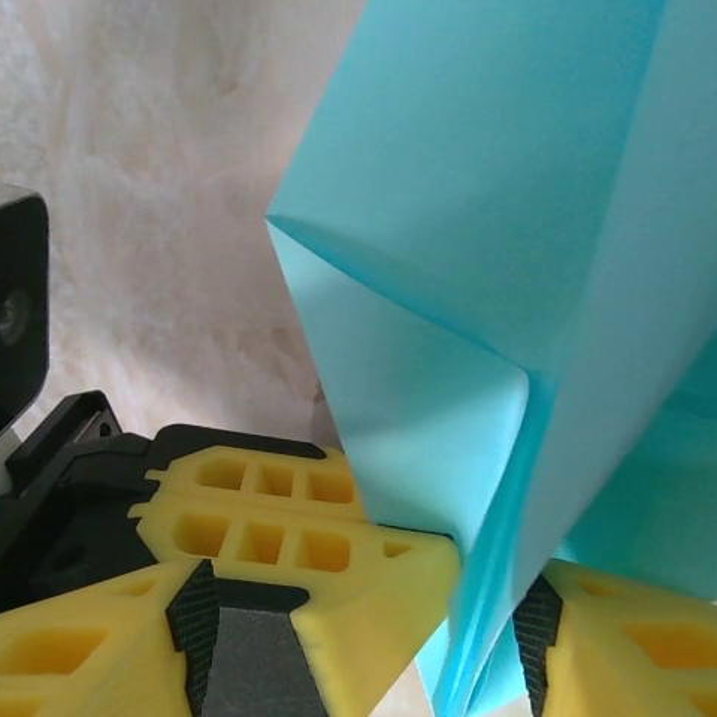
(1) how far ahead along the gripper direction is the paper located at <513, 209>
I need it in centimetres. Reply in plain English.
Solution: For the fingertips to be even with the paper located at <513, 209>, the arm must advance 2.1 centimetres.
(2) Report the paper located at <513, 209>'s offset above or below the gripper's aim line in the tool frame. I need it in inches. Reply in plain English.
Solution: In the gripper's frame, the vertical correction needed to align with the paper located at <513, 209> is 2.2 inches up.
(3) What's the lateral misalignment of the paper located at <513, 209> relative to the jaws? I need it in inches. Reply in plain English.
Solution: The lateral shift required before the jaws line up with the paper located at <513, 209> is 0.9 inches to the right.
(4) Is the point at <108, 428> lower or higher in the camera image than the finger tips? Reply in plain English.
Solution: In the camera image, the point at <108, 428> appears higher than the finger tips.
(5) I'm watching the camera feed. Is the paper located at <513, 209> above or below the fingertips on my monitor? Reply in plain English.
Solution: The paper located at <513, 209> appears above the fingertips in the image.
